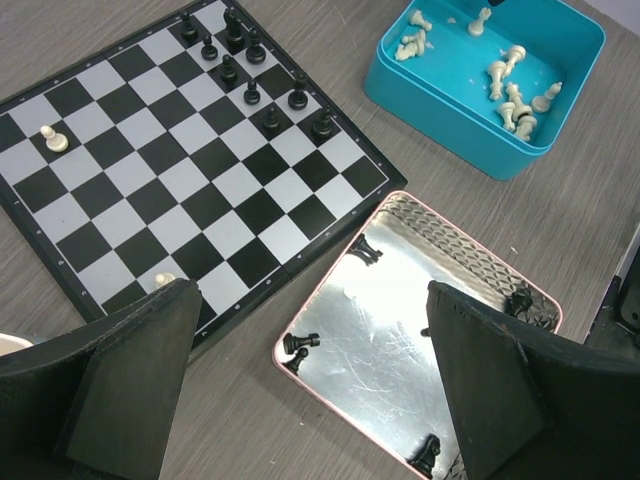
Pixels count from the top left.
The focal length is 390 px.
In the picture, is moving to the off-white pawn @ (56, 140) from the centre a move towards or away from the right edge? Away from.
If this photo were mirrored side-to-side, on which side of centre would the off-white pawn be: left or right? Right.
